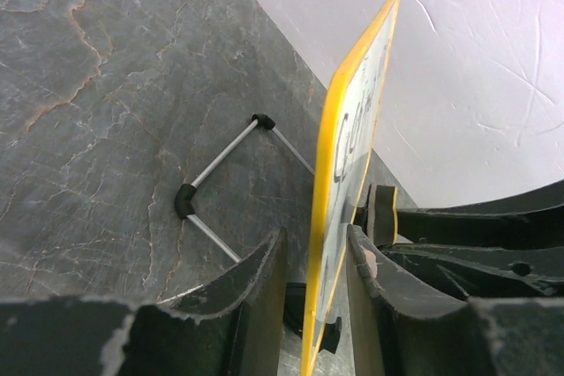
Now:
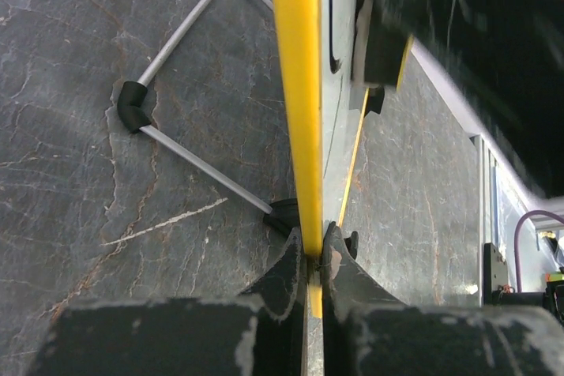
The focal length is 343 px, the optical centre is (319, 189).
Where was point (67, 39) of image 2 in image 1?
[127, 156]
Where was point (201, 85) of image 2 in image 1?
[214, 186]
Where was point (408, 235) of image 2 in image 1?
hidden
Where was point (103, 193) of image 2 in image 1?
[142, 268]
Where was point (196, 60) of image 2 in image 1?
[212, 168]
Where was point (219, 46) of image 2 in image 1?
[229, 157]
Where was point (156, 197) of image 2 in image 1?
[179, 272]
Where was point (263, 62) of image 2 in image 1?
[260, 168]
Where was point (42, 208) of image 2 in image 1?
[100, 278]
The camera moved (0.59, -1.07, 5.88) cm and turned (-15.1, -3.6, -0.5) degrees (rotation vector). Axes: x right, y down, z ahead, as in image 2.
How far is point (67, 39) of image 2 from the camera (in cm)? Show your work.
In image 1: (127, 156)
Lens distortion: small
Without the rotation = (127, 156) rotated by (15.1, 3.6, 0.5) degrees = (144, 61)
Disparity in x = 144 - 67 = 77 px
Pixels from centre = 144 - 319 = -175 px
Depth = (focal length * move right - pixels from centre * move ahead) / disparity = (343 * 0.59 - (-175) * 5.88) / 77 = (202.37 - (-1029)) / 77 = 1231.37 / 77 = 16.0 cm
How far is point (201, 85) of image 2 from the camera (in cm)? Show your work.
In image 1: (214, 186)
Lens distortion: small
Without the rotation = (214, 186) rotated by (15.1, 3.6, 0.5) degrees = (234, 93)
Disparity in x = 234 - 201 = 33 px
Pixels from centre = 234 - 319 = -85 px
Depth = (focal length * move right - pixels from centre * move ahead) / disparity = (343 * 0.59 - (-85) * 5.88) / 33 = (202.37 - (-499.8)) / 33 = 702.17 / 33 = 21.3 cm
